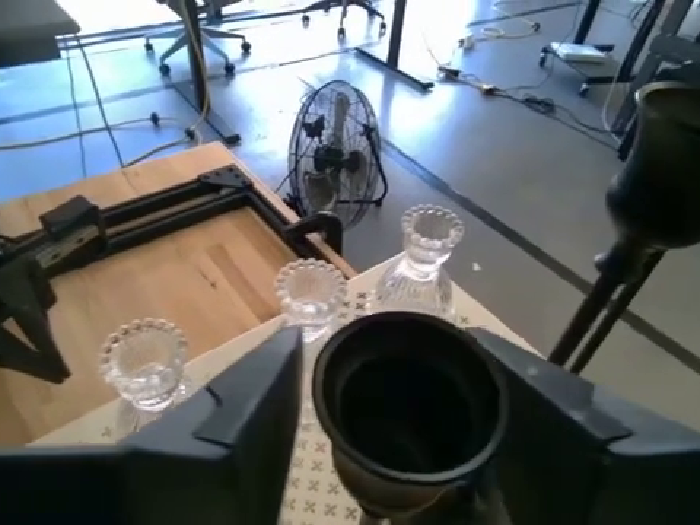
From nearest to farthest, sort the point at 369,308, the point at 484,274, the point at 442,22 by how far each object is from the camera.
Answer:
the point at 369,308 → the point at 484,274 → the point at 442,22

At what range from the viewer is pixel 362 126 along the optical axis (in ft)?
6.185

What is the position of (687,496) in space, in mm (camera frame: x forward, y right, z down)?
(45, 33, 23)

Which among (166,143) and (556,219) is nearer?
(556,219)

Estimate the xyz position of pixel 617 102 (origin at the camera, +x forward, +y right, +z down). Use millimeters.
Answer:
(3060, 1750, -1044)

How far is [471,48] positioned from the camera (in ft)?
12.058

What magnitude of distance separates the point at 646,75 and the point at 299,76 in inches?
80.63

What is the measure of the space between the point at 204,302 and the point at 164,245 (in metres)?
0.119

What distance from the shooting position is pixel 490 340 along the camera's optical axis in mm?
96

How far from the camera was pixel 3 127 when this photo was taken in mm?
2443

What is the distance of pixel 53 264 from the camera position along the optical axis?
331mm

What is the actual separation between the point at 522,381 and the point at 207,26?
366.9cm

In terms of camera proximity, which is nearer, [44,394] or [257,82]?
[44,394]

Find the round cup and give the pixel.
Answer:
(410, 382)

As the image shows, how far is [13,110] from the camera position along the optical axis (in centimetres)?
256.8

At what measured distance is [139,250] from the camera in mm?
606

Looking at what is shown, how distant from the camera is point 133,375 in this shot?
20.6 cm

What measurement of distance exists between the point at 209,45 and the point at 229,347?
3.330 meters
